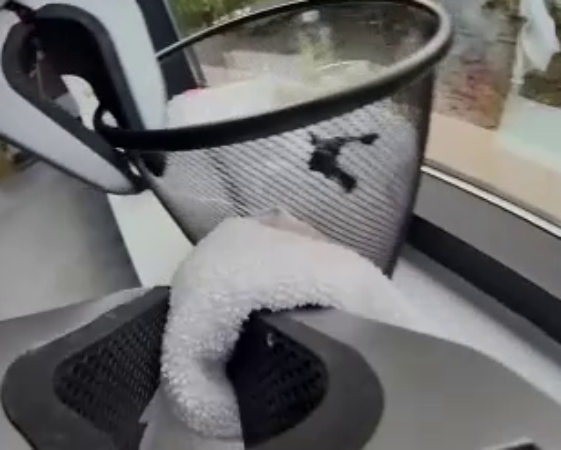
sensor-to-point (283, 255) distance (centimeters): 10.2
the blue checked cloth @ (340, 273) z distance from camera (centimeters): can't see any blue checked cloth
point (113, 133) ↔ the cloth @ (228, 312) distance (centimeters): 8.4
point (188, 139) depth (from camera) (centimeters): 8.9
